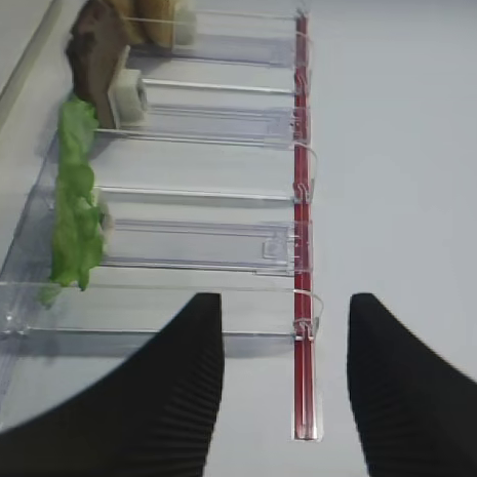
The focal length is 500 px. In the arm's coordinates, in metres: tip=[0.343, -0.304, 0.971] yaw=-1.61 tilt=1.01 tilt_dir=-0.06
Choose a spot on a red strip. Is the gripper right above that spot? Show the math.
Red strip: pixel (305, 397)
Where the gripper would land: (272, 456)
Offset right in the picture ≈ 0.017 m
Offset up in the picture ≈ 0.030 m
Picture right, in the arm's axes = (cos(yaw), sin(yaw)) = (cos(-1.61), sin(-1.61)) = (-0.039, -0.999)
Picture up, in the arm's axes = (-sin(yaw), cos(yaw)) = (0.999, -0.039)
Move = offset right × picture right + offset up × picture up = 0.017 × (-0.039, -0.999) + 0.030 × (0.999, -0.039) = (0.029, -0.018) m
Goal = tip + move = (0.343, -0.304) + (0.029, -0.018) = (0.372, -0.322) m
Length of the move = √(0.029² + (-0.018)²) = 0.034 m
Lined up (within 0.02 m)? 0.034 ≥ 0.02, so no
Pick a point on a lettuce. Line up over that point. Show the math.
Lettuce: pixel (77, 241)
Where the gripper would land: (272, 456)
Offset right in the picture ≈ -0.098 m
Offset up in the picture ≈ 0.081 m
Picture right, in the arm's axes = (cos(yaw), sin(yaw)) = (cos(-1.61), sin(-1.61)) = (-0.039, -0.999)
Picture up, in the arm's axes = (-sin(yaw), cos(yaw)) = (0.999, -0.039)
Move = offset right × picture right + offset up × picture up = -0.098 × (-0.039, -0.999) + 0.081 × (0.999, -0.039) = (0.085, 0.095) m
Goal = tip + move = (0.343, -0.304) + (0.085, 0.095) = (0.428, -0.209) m
Length of the move = √(0.085² + 0.095²) = 0.127 m
Lined up before the move (within 0.02 m)? 0.127 ≥ 0.02, so no
